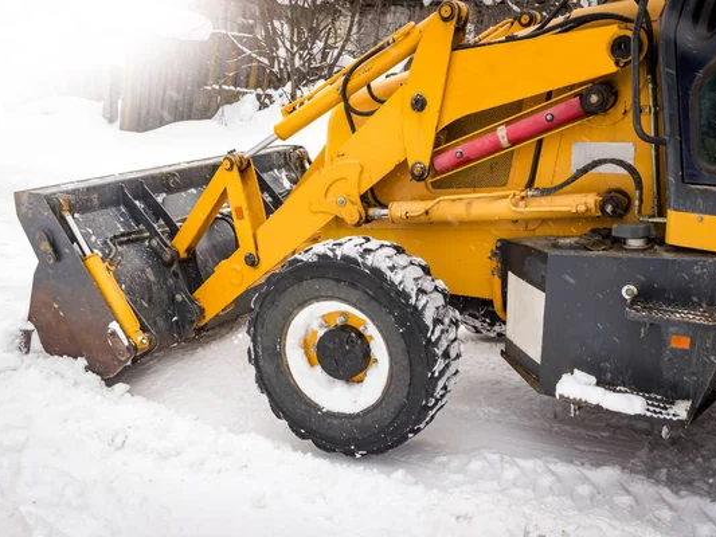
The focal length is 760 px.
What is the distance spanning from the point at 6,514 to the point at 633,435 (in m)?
2.75

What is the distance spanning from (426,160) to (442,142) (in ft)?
0.72

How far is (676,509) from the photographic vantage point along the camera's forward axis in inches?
120

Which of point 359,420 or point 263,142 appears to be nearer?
point 359,420

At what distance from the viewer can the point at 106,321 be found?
4.13 m

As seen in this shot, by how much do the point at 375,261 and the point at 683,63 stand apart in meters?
1.40

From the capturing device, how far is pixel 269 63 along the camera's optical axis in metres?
13.7

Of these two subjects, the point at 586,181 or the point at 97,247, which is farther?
the point at 97,247

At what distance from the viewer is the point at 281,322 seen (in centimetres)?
352

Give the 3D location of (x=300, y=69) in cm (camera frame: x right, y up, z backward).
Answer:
(-102, 350, -1341)

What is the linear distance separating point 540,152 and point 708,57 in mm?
899

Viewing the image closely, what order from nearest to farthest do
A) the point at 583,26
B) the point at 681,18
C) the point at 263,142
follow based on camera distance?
the point at 681,18 → the point at 583,26 → the point at 263,142

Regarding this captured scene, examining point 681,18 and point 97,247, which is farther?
point 97,247

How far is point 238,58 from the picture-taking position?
1364 centimetres

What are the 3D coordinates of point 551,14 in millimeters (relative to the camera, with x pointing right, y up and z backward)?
(824, 1085, -3258)

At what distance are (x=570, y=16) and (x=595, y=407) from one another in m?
1.67

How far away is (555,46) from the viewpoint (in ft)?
10.5

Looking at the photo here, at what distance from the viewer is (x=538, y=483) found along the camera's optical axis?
10.6 feet

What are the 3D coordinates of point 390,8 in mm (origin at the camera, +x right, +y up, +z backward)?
(719, 5803, -17050)

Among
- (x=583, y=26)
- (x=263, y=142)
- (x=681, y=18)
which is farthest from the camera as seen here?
(x=263, y=142)

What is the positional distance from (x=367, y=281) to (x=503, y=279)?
25.9 inches

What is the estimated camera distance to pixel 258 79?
1423 cm

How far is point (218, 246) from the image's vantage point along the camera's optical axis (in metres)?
5.07
